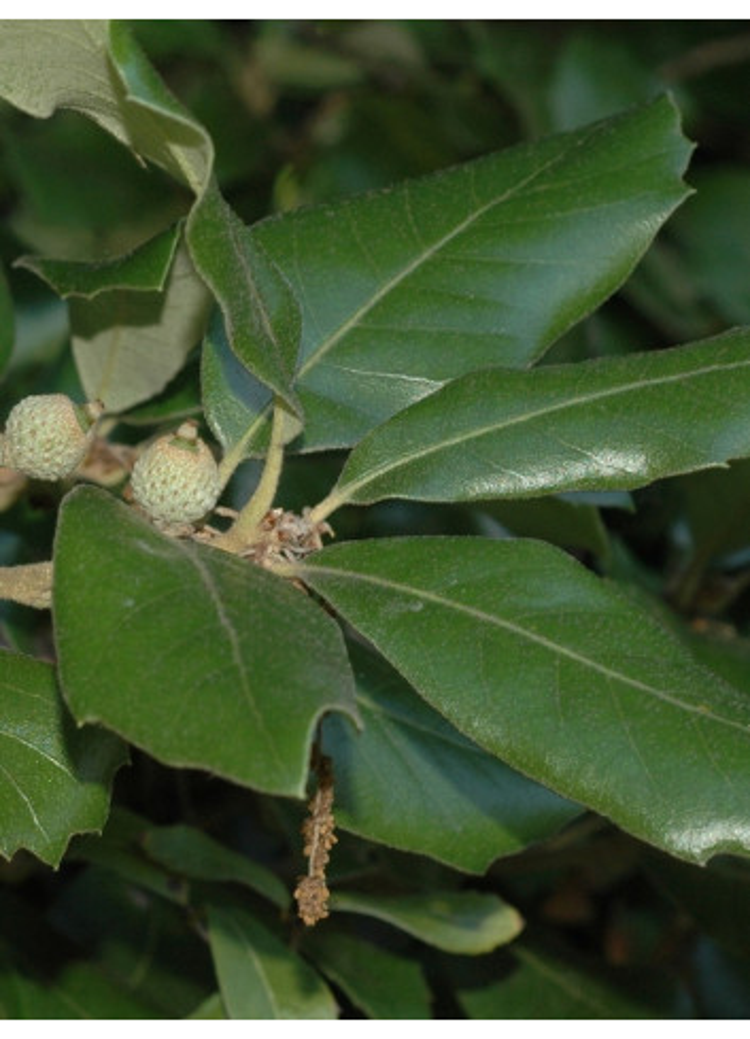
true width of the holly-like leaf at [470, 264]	0.03 m
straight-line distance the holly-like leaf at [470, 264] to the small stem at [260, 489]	0.05 m
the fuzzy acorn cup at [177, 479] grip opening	0.01 m
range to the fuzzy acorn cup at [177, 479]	0.28 m
